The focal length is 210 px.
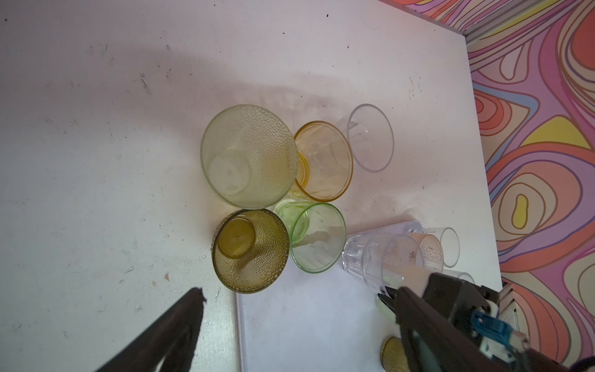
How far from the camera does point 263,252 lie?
0.247 m

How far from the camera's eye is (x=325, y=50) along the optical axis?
1.160 feet

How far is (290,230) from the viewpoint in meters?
0.216

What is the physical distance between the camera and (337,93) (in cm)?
35.9

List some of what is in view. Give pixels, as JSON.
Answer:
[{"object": "frosted glass", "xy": [248, 157]}]

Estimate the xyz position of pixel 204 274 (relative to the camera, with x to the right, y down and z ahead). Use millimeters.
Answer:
(-108, 100, 242)

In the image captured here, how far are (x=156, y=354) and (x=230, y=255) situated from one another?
19.6 centimetres

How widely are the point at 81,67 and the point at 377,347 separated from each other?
0.539 metres

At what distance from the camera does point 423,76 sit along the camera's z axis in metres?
0.494

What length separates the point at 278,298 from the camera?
0.283 metres

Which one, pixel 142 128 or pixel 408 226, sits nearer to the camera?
pixel 142 128

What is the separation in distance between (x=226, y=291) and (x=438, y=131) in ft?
1.813

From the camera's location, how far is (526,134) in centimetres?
58.7

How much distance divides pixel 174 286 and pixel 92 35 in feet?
0.842

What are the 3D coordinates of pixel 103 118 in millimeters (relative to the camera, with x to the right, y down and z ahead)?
(-196, -61, 209)

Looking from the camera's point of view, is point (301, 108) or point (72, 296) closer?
point (72, 296)

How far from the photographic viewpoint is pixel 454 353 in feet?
0.202

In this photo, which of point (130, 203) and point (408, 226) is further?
point (408, 226)
